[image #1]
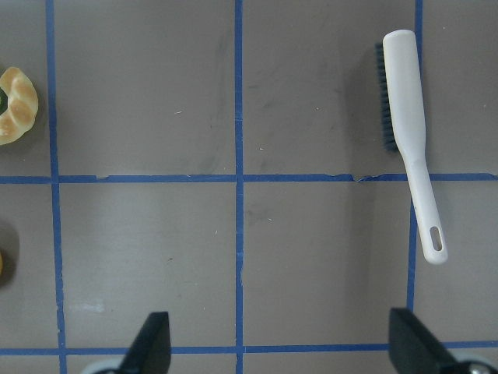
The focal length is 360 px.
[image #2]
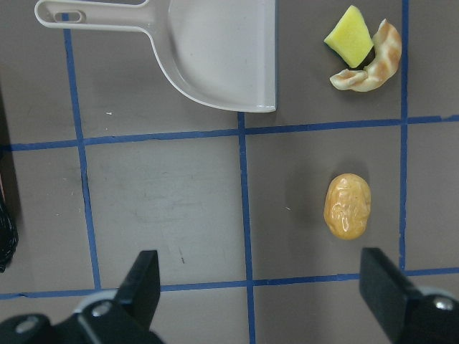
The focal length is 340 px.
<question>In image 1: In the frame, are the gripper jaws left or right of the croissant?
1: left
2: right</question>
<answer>2</answer>
